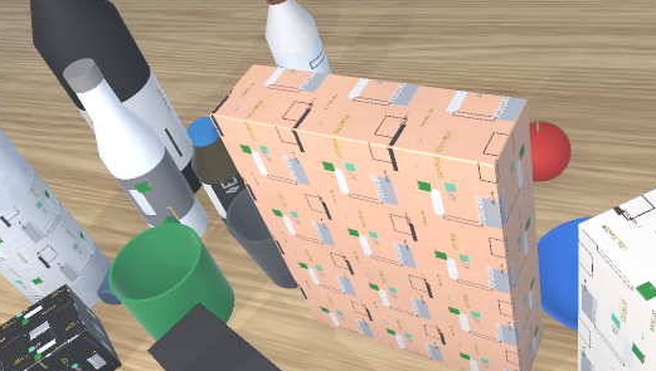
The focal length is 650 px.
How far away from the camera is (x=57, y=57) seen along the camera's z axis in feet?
2.130

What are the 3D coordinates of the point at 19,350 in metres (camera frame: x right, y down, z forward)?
(-0.282, 0.151, 0.611)

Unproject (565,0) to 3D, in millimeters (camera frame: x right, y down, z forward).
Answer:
(324, -252, 877)

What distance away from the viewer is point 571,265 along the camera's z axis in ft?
1.926

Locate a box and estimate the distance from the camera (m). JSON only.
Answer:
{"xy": [398, 211], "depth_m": 0.419}

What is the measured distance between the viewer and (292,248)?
533 millimetres

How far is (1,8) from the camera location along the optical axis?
136.8cm

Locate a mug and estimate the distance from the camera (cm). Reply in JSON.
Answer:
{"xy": [161, 271], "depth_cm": 68.6}

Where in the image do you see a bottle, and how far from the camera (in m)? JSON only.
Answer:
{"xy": [135, 152], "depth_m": 0.650}

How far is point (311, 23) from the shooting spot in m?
0.763

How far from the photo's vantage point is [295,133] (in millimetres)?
412

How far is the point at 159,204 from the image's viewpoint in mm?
695

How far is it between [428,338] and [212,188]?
284mm

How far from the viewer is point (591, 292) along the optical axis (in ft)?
1.343
